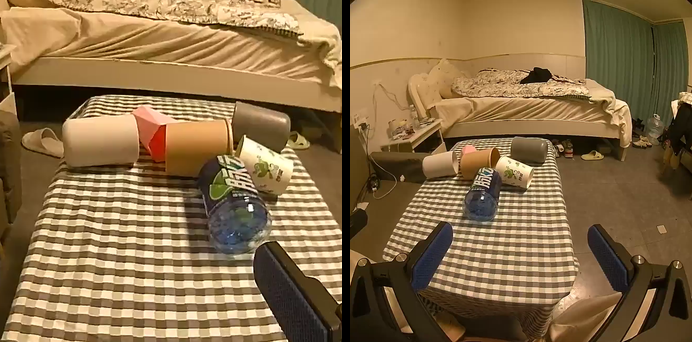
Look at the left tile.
Depth to the brown paper cup @ (198, 147), please. Approximately 396 millimeters
Sanity check: how long is the white cup @ (99, 141) really? Approximately 102 millimeters
Find the true width of the white cup @ (99, 141). Approximately 69 millimeters
Figure out whether the white cup @ (99, 141) or the bed @ (178, 34) is nearer the camera. The white cup
